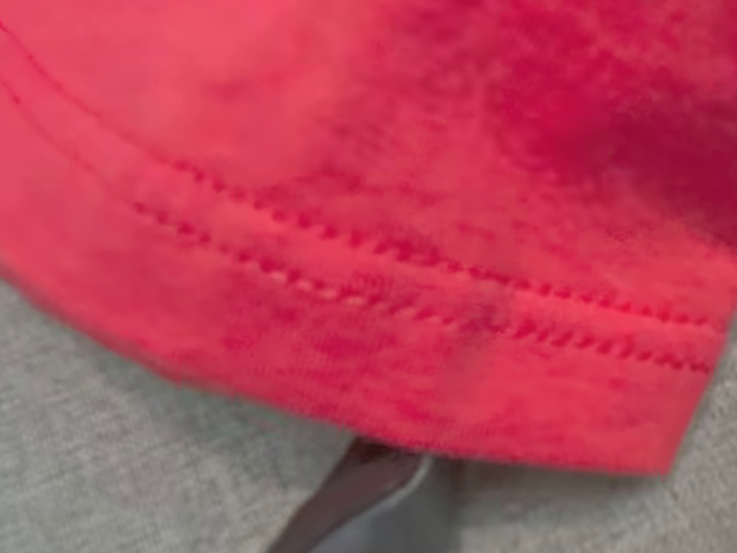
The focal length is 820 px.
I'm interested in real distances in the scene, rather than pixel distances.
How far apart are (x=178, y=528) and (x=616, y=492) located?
0.156 feet

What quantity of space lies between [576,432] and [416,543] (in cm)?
2.0

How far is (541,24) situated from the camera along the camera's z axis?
81 mm

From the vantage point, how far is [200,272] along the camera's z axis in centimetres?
8.8

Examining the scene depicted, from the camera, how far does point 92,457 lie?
3.96 inches

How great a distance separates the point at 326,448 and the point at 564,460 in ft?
0.090

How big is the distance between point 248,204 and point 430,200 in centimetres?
1.8

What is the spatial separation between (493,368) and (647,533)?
26 millimetres

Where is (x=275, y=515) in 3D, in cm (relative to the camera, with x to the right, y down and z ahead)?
(-1.0, 2.6, 9.3)

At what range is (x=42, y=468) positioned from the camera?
10.1cm

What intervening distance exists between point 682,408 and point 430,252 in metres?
0.033

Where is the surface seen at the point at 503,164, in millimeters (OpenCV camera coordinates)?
(13, -12, 83)

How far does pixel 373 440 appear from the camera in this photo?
0.089 metres

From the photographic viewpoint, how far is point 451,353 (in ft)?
0.276

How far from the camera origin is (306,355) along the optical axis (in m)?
0.086

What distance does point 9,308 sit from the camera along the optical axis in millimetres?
113

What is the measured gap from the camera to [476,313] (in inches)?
3.30

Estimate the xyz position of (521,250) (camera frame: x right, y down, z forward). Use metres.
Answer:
(0.015, -0.003, 0.084)
